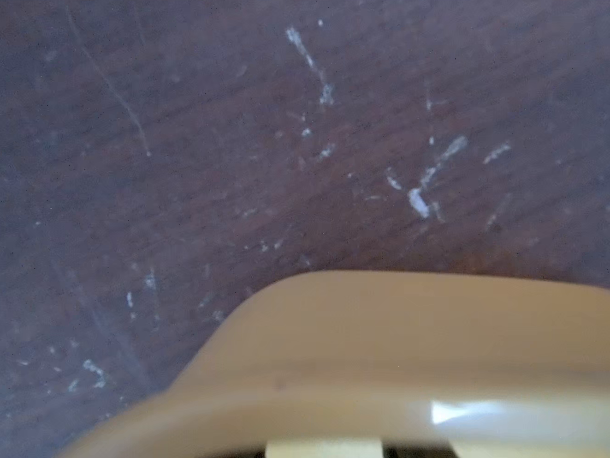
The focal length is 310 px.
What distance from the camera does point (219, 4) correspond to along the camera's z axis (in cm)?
8.2

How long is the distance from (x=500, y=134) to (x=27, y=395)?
0.172 m

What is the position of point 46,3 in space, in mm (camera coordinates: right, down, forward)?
(-70, -58, 86)

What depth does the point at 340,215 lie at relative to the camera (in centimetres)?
9.2

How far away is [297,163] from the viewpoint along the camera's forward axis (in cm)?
9.0

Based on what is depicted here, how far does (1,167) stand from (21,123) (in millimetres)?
15

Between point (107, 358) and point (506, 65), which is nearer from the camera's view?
point (506, 65)

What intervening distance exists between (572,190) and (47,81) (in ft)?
0.505

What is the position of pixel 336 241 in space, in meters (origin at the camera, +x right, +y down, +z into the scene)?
(0.010, 0.003, 0.094)

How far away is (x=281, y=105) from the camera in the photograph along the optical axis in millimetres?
87

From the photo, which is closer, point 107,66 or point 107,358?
point 107,66

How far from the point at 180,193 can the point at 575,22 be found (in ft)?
0.387

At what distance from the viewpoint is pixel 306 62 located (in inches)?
3.30

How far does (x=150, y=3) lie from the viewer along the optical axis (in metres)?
0.084

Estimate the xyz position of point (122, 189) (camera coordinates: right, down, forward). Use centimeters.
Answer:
(-5.4, -1.1, 9.5)

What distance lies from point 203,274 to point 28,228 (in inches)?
2.19

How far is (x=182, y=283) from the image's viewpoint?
101 mm

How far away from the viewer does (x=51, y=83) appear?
90 mm

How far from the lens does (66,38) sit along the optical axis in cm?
8.7

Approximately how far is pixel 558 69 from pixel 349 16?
0.192 feet
